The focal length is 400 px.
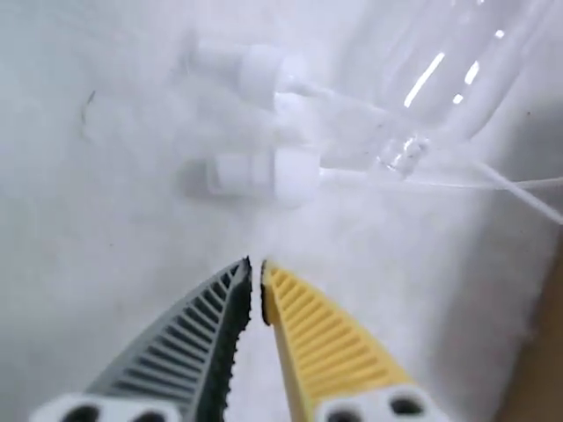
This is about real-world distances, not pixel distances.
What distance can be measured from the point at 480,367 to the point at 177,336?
0.410 feet

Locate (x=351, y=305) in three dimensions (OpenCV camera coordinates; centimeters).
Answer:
(3.1, 3.9, 15.8)

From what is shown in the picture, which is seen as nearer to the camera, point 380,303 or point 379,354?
point 379,354

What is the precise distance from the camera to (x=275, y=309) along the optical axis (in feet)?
0.371

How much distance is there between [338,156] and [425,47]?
55mm

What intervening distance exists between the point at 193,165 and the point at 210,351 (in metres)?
0.085

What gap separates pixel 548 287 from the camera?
6.02 inches

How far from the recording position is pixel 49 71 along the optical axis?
0.157m

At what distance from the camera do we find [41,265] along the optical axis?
0.157 m

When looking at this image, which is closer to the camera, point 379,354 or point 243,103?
point 379,354

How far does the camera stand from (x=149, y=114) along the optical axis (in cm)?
15.7

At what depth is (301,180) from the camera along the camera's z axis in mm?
147

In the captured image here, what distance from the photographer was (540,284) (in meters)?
0.157

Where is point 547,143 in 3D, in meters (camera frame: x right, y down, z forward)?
(0.109, -0.025, 0.159)

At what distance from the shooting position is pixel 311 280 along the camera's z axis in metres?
0.157

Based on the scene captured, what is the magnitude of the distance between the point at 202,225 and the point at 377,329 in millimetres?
80

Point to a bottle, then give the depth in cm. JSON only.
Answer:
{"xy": [440, 80], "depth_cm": 15.8}
